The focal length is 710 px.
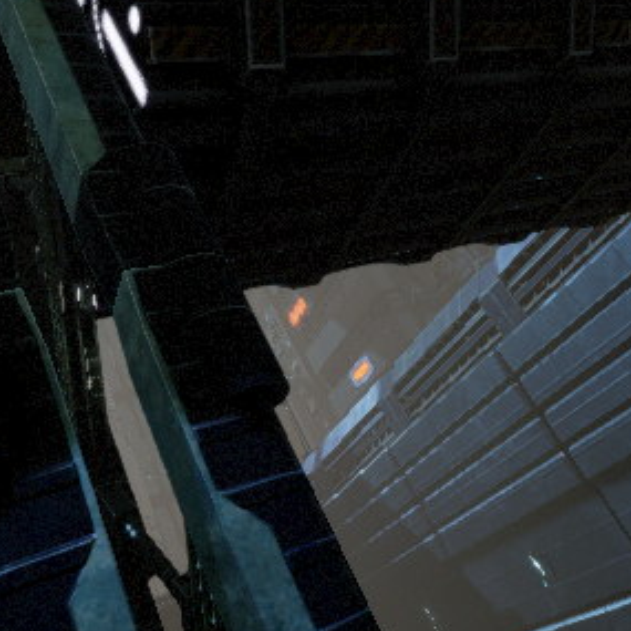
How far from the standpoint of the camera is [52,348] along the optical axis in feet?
17.3

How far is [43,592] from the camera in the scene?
2.04 metres

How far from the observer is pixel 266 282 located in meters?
6.33

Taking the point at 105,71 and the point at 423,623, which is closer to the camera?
the point at 105,71

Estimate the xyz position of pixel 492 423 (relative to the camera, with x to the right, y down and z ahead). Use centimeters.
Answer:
(437, 271, 1922)

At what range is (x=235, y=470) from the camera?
2489 millimetres

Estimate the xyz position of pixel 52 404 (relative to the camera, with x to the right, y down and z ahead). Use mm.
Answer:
(-910, 300, 2345)

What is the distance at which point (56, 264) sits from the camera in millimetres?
4520

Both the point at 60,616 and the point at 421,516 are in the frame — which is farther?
the point at 421,516

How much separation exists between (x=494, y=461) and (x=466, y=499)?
1825 millimetres

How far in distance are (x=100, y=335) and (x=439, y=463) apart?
44165mm

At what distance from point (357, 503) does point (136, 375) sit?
23.3 m

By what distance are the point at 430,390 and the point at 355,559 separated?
7793 millimetres

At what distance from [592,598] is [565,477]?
2.99 m

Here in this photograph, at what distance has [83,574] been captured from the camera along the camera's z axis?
6.91 feet

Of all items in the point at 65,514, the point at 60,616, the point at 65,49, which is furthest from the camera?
the point at 65,49

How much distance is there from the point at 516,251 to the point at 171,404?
16597mm

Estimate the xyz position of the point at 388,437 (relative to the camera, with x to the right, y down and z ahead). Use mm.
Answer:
(2168, 3858, 23755)

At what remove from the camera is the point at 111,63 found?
4.11 meters

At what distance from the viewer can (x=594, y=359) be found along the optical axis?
16362 millimetres

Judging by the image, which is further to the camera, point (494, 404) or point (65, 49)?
point (494, 404)

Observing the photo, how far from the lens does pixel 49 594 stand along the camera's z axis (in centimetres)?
205

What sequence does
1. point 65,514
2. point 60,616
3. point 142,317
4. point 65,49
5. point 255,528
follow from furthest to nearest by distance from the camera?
point 65,49
point 142,317
point 255,528
point 65,514
point 60,616
